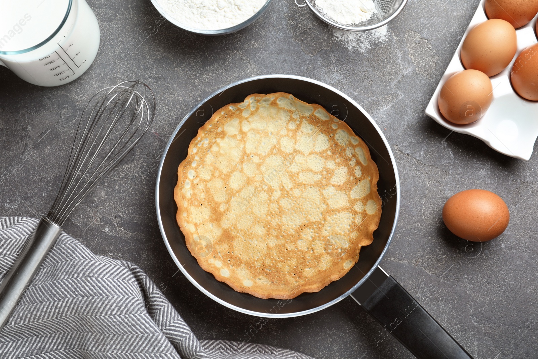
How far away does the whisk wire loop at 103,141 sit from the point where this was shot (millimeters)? 380 mm or so.
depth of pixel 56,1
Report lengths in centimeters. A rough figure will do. Roughly 35 cm from the viewpoint.
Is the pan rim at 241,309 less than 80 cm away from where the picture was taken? yes
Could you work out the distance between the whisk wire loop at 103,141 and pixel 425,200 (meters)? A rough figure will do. Looks like 0.28 m.
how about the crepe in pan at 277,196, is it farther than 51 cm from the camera no
